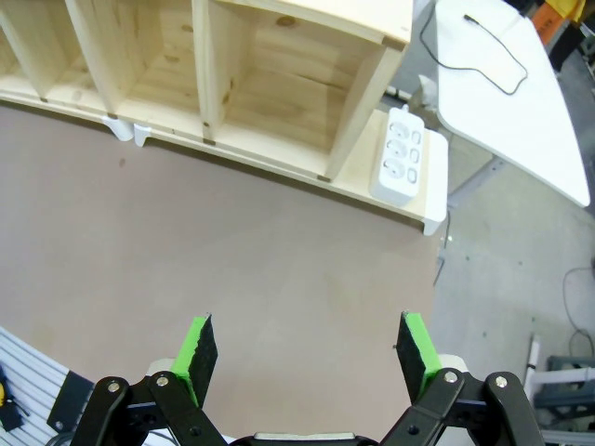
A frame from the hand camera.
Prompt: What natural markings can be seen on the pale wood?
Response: It has visible grain and some darker brown knots.

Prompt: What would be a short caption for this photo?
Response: Robot gripper facing wooden shelving

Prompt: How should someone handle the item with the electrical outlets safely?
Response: Hold it by its plastic casing with dry hands and keep fingers out of the sockets.

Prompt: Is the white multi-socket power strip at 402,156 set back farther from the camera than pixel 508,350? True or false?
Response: False

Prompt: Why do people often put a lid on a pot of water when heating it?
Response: A lid traps heat and steam, so the water boils sooner.

